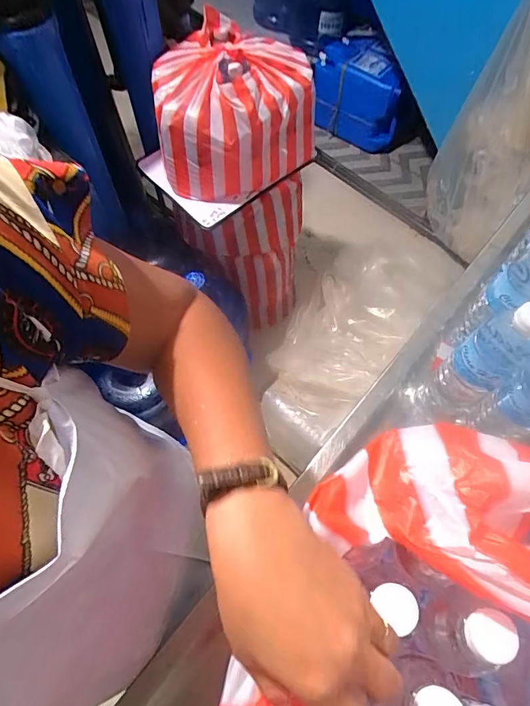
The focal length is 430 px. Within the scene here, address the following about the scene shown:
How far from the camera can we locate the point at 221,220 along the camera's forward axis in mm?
1097

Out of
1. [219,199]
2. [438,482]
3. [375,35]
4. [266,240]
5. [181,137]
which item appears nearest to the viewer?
[438,482]

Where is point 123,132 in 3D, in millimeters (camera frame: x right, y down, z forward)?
(-473, -740, 1507)

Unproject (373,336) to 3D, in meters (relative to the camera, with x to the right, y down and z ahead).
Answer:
(0.293, -0.043, 1.143)

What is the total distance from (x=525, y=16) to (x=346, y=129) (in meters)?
1.170

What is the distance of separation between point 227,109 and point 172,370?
81.2 cm

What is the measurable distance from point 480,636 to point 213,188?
101.7 cm

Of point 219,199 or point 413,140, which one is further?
point 413,140

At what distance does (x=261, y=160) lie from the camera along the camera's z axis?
1035mm

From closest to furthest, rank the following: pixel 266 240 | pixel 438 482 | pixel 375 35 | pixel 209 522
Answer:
1. pixel 209 522
2. pixel 438 482
3. pixel 266 240
4. pixel 375 35

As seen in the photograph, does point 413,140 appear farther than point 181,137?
Yes

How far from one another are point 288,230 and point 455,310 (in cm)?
74.8

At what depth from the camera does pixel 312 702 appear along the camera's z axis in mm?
209

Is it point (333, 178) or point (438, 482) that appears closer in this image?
point (438, 482)

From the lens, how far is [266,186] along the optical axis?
109.4 cm

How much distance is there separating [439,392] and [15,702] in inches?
20.06

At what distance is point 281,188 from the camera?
112.4cm

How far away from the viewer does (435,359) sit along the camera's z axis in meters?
0.592

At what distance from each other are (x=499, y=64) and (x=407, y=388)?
122.2 centimetres

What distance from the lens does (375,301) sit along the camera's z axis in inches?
46.99

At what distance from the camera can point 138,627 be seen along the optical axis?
361 mm

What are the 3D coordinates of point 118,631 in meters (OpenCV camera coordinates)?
(-0.109, 0.210, 0.318)

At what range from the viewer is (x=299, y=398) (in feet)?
3.764
